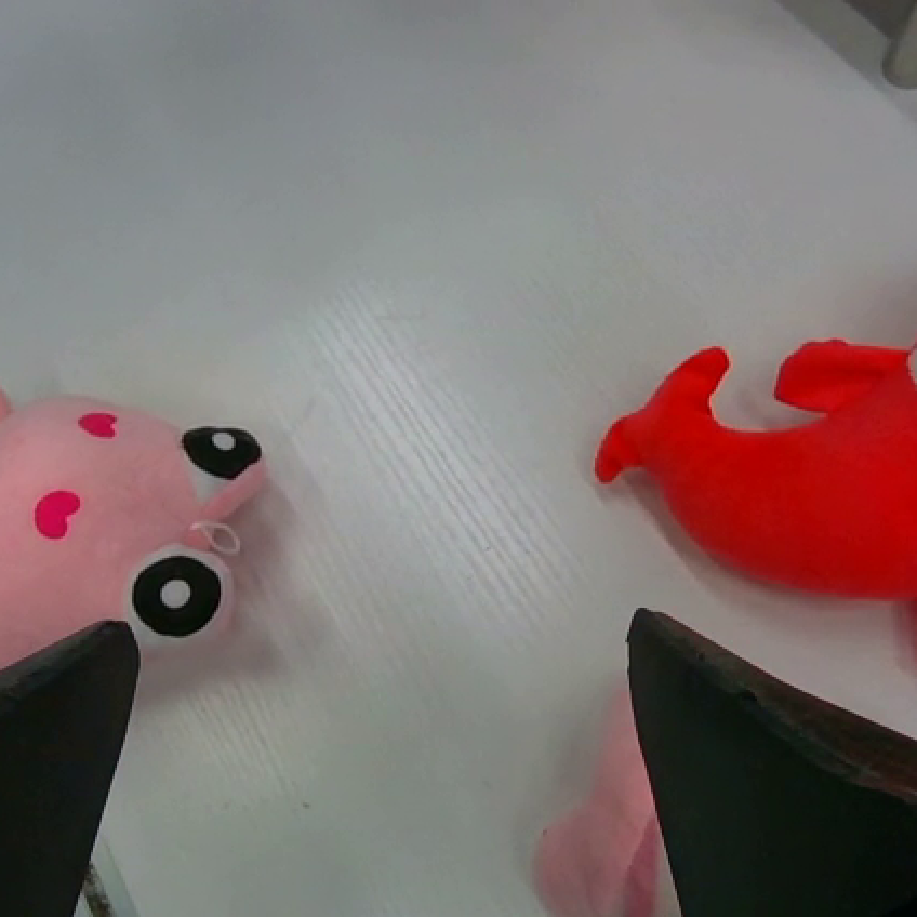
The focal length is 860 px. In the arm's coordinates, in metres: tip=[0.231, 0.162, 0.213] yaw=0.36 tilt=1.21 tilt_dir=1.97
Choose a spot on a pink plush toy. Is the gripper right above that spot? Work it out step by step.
Pink plush toy: at (610, 855)
Going straight down, the gripper lands at: (458, 737)
Error right in the image ≈ 0.048 m
Error up in the image ≈ -0.042 m
Image right, in the arm's axes = (cos(yaw), sin(yaw)) = (cos(0.36), sin(0.36)) = (0.936, 0.352)
Image up, in the arm's axes = (-sin(yaw), cos(yaw)) = (-0.352, 0.936)
Move = error right · image right + error up · image up = 0.048 · (0.936, 0.352) + (-0.042) · (-0.352, 0.936) = (0.060, -0.022) m
New position = tip + move = (0.231, 0.162) + (0.060, -0.022) = (0.291, 0.140) m
Length of the move = √(0.060² + (-0.022)²) = 0.064 m
Lined up (within 0.02 m)? 0.064 ≥ 0.02, so no
